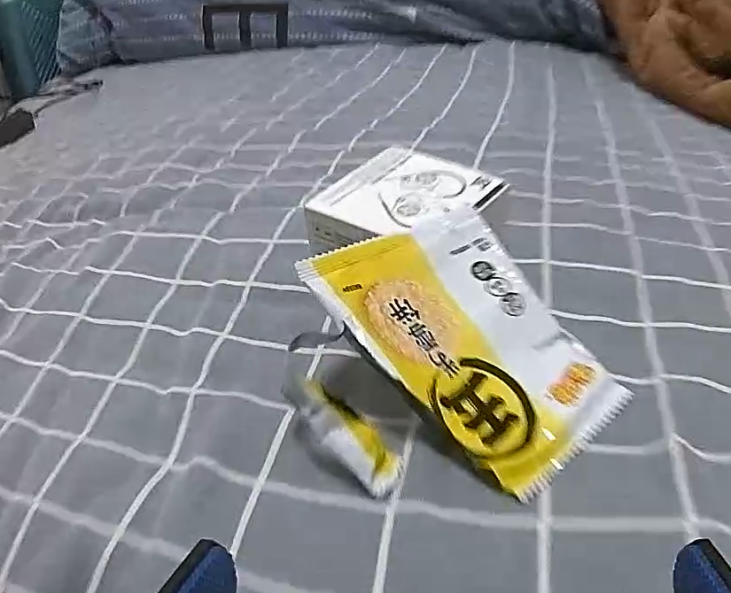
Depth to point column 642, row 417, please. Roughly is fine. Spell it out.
nineteen centimetres

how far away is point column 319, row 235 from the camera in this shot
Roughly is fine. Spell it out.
twenty-six centimetres

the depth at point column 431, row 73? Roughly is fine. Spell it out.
sixty-one centimetres

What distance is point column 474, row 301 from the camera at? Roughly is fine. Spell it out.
twenty-one centimetres

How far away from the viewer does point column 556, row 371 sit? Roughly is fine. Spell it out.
twenty centimetres

